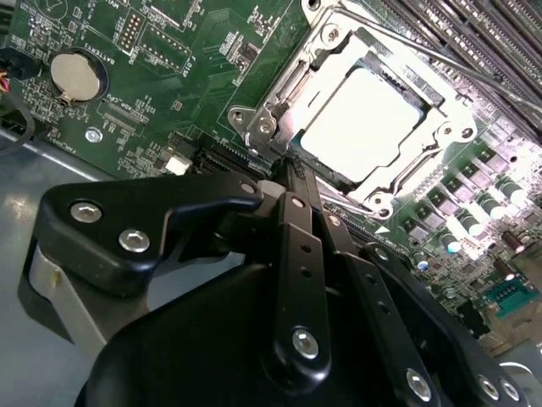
**quick q: the cpu at <365, 119> under 2.9 in from the cam? Return a boolean.**
false

**Where along the depth axis is the spot at <340, 60>, counting from the camera? Answer in a sentence.**
I'd estimate 5.4 in.

**From this vantage point, how far off is the spot at <186, 250>? Tell me briefly.**
4.1 in from the camera.

**Say which is more distant from the camera: the spot at <233, 338> or the spot at <339, 22>. Answer in a sentence.**
The spot at <339, 22> is deeper.

**The spot at <325, 136> closer than the spot at <439, 293>? Return a boolean.**
true

